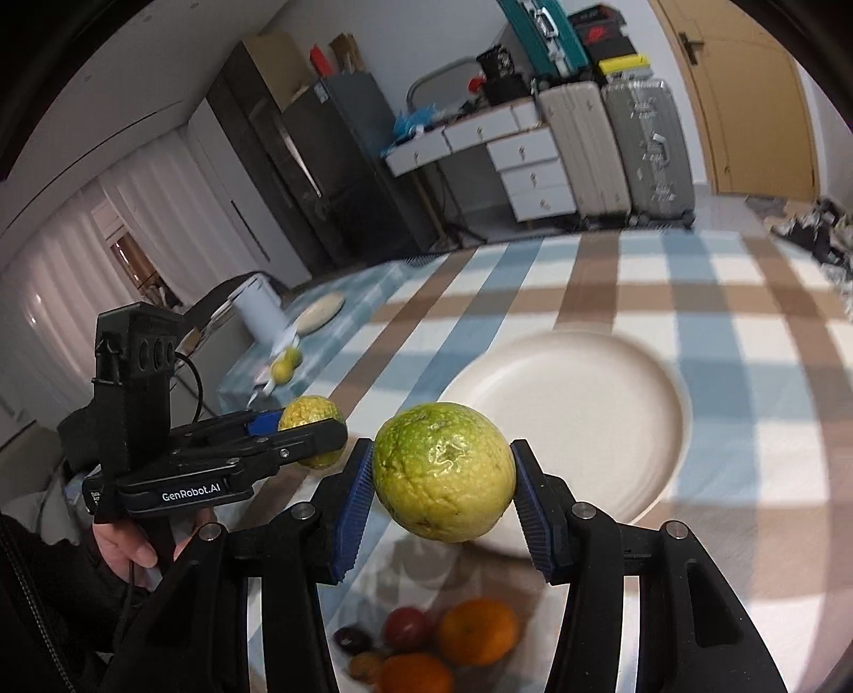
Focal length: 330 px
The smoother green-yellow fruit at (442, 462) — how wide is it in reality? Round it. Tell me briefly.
Around 2 inches, I'd say.
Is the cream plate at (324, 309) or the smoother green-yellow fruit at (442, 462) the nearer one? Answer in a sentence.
It's the smoother green-yellow fruit.
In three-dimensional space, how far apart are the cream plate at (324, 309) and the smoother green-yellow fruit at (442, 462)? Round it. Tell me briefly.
Close to 37 inches.
